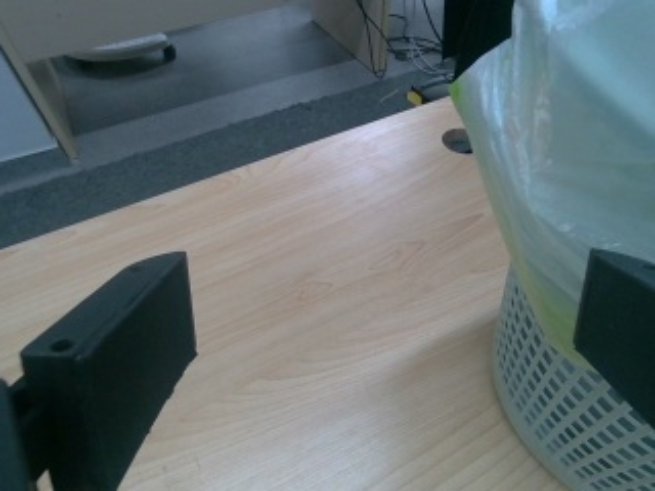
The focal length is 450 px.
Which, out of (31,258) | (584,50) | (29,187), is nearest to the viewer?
(584,50)

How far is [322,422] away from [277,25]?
1909 millimetres

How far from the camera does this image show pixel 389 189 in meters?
0.460

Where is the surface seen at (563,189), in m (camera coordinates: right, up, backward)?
(0.068, 0.016, -0.125)

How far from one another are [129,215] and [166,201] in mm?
37

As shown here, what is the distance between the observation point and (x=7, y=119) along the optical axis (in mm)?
1273

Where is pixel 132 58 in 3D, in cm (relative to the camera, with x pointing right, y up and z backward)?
(-71.3, 68.4, -163.1)

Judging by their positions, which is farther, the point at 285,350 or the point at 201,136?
the point at 201,136

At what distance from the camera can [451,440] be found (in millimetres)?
300

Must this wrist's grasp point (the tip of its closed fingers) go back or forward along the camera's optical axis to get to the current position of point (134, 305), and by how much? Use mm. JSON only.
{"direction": "back", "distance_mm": 37}

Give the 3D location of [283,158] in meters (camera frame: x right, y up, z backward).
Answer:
(-0.048, 0.096, -0.492)

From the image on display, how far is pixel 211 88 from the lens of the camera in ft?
5.145

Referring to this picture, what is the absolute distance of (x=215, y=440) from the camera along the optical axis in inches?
11.89

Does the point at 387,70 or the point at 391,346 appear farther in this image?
the point at 387,70

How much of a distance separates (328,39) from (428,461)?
1794mm

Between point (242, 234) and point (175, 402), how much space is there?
16.2 cm

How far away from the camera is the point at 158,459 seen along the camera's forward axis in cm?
29.5

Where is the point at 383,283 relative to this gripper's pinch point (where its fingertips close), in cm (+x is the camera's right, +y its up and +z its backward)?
(3.7, -2.5, -27.1)

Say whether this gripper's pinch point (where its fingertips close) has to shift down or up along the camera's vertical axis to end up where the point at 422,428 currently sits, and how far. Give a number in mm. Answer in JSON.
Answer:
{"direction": "down", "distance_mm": 119}

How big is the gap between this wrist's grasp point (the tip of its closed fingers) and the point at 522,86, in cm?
8.3

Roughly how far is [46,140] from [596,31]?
1570 mm

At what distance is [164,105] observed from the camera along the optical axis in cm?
149.9

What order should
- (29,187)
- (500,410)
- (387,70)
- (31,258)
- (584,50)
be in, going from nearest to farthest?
1. (584,50)
2. (500,410)
3. (31,258)
4. (29,187)
5. (387,70)

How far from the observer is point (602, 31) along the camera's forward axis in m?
0.120

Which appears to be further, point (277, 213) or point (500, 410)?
point (277, 213)

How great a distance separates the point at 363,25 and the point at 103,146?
953 millimetres

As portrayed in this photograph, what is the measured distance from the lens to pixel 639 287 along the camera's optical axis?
0.076m
